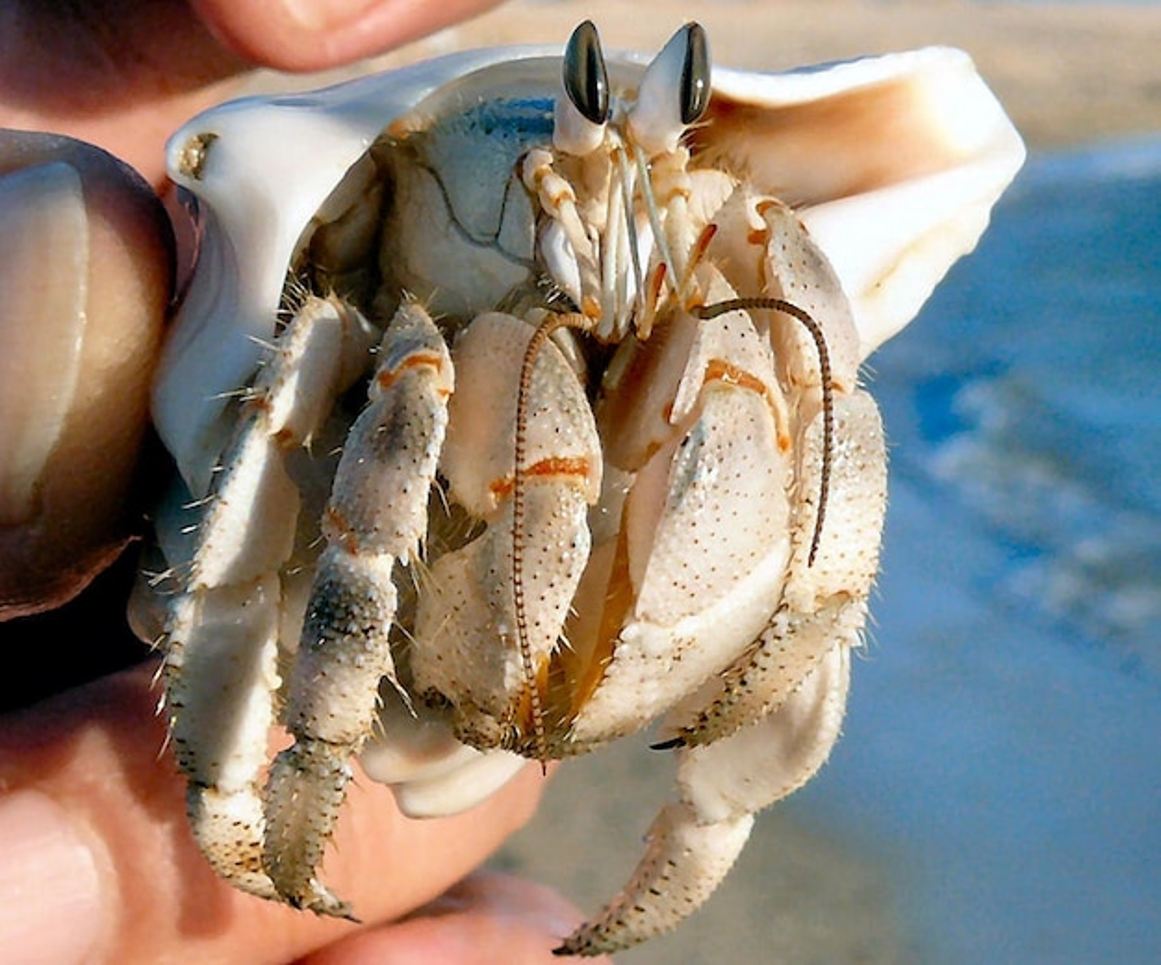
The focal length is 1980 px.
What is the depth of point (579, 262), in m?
0.100
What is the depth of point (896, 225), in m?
0.111
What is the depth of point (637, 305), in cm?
9.9
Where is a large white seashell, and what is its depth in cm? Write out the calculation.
Pixel: (792, 143)
Edge pixels: (206, 240), (1015, 136)
Size in the image = sqrt((1015 - 206)^2 + (240 - 136)^2) = 816 px
True size: about 4.5 cm
Distance from the camera = focal length * true size / size in the image = 1980 * 4.5 / 816 = 10.9 cm
